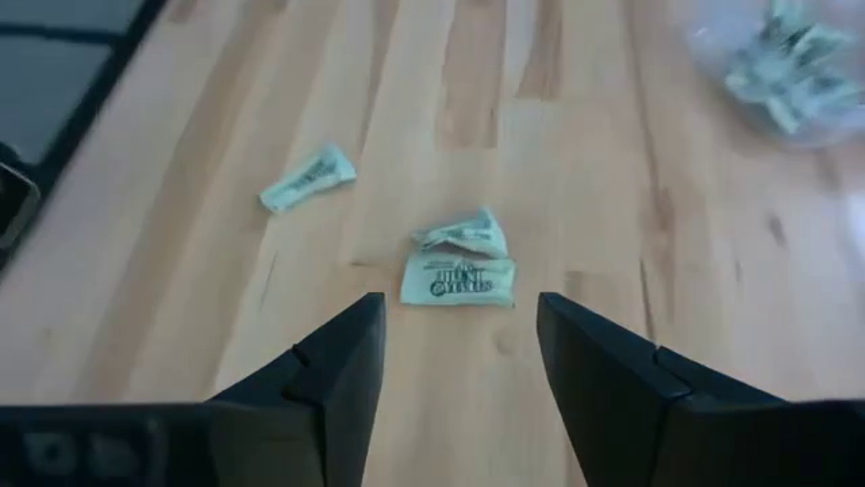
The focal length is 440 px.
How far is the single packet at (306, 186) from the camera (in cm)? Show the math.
Real size ≈ 5.7 cm
Endpoints: (272, 211), (347, 158)
Size in the image = √((347 − 272)² + (211 − 158)²) = 92 px
Depth = focal length × real size ÷ size in the image = 440 × 5.7 ÷ 92 = 27.3 cm
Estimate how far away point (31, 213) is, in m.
0.258
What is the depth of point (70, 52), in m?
0.329
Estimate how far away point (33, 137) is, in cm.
29.1
